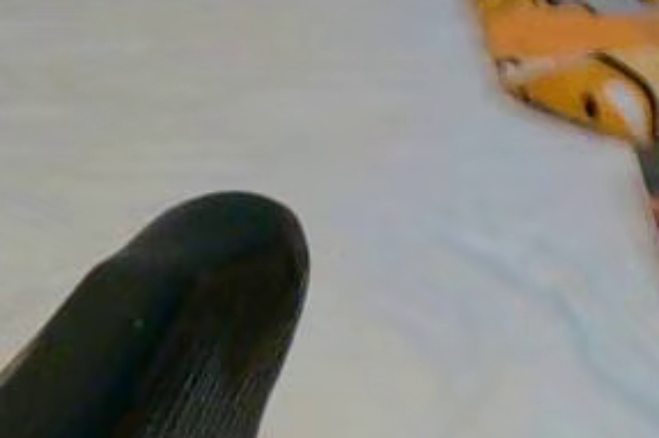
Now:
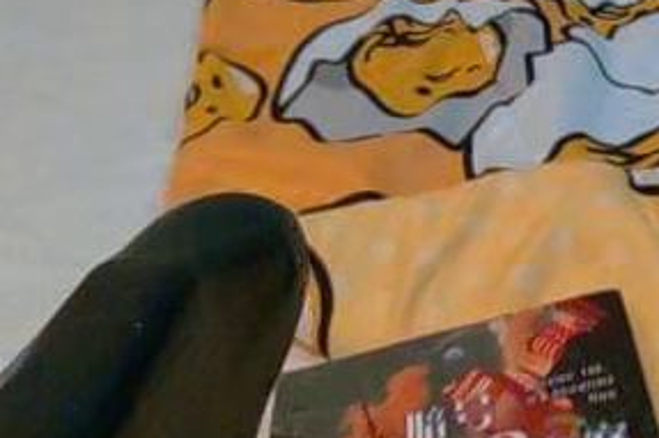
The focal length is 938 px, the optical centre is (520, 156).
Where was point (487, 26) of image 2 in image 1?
out of view
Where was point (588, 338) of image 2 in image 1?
out of view
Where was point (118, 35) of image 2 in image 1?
out of view
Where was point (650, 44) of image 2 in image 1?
out of view
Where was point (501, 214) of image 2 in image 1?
out of view
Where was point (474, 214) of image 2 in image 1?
out of view
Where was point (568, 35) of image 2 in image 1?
out of view
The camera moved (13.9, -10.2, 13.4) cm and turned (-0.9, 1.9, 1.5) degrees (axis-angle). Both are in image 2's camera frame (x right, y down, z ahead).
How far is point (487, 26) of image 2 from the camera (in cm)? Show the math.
Same point in image 1: out of view, so can't triangulate
Estimated depth: about 63.7 cm
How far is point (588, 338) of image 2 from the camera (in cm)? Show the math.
Same point in image 1: out of view, so can't triangulate
Estimated depth: about 34.8 cm
